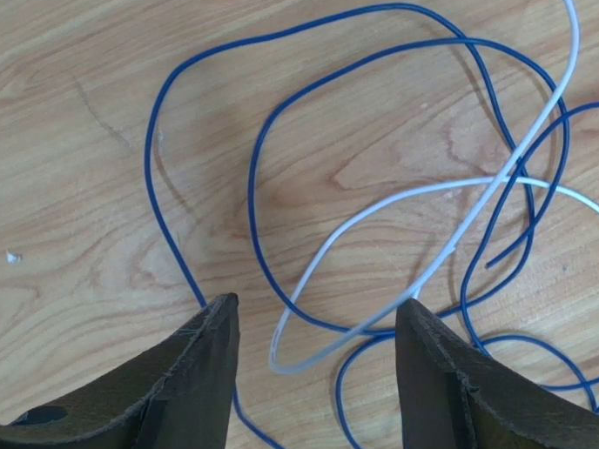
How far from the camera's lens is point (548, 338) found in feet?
0.673

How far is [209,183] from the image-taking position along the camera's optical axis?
0.619 feet

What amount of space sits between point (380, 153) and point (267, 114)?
1.54 inches

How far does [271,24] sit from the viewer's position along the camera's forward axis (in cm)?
17.9

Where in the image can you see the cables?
(461, 188)

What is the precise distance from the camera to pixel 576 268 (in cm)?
20.0

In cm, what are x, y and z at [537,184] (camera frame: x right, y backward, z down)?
(8.1, -18.9, -1.4)

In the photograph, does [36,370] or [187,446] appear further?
[36,370]

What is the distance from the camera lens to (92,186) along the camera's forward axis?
0.188m

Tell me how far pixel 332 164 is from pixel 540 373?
0.369ft

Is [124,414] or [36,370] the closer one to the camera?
[124,414]

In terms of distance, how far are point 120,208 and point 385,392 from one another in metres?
0.115

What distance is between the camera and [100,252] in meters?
0.192

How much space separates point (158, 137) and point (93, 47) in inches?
1.30

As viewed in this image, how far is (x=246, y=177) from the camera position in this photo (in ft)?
0.620

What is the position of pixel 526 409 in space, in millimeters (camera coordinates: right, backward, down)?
(32, -77, 26)

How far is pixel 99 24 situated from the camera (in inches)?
6.97

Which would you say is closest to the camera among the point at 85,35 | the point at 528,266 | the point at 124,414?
the point at 124,414
